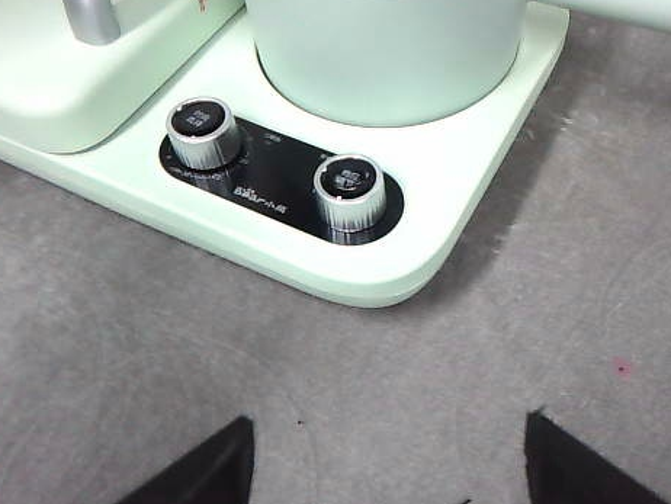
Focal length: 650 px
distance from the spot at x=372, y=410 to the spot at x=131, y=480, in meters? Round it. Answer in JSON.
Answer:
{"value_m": 0.12}
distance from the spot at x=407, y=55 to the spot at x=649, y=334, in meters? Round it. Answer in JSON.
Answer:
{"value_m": 0.19}
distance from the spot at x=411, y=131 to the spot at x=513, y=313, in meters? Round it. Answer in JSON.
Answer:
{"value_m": 0.11}
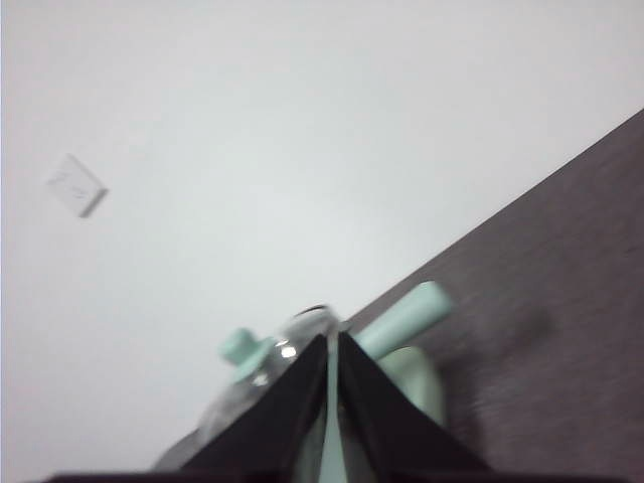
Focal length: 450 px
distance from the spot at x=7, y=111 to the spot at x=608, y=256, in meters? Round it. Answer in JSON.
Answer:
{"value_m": 1.00}
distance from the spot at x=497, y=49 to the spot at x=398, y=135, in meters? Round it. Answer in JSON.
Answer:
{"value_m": 0.18}
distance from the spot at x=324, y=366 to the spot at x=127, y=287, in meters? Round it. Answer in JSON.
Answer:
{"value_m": 0.89}
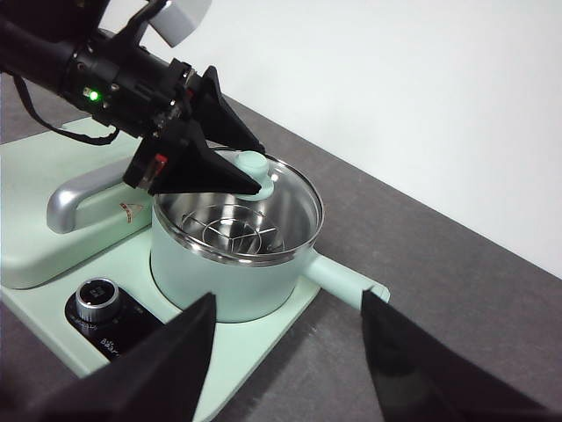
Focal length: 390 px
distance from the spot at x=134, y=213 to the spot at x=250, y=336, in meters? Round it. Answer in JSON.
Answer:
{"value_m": 0.17}
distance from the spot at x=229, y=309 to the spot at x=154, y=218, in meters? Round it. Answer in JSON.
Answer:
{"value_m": 0.10}
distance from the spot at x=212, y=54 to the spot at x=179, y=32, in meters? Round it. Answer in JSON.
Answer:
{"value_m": 0.60}
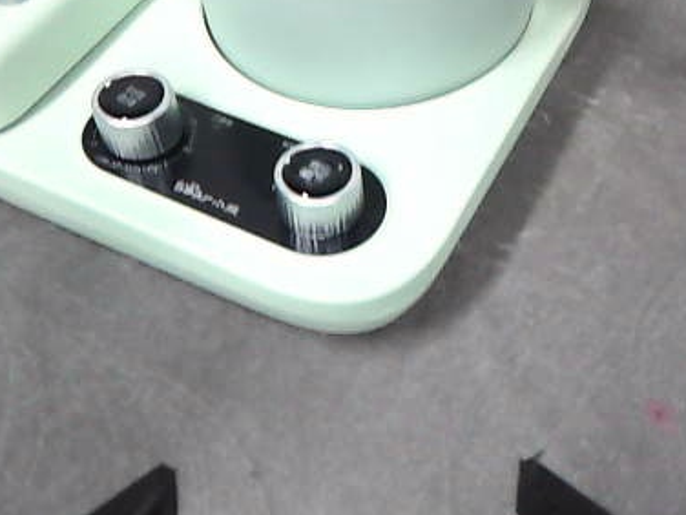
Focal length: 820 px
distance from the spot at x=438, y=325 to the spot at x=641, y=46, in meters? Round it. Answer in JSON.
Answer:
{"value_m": 0.21}
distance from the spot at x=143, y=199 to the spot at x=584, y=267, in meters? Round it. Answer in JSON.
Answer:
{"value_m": 0.19}
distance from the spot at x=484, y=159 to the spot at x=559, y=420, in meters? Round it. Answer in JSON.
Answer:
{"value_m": 0.11}
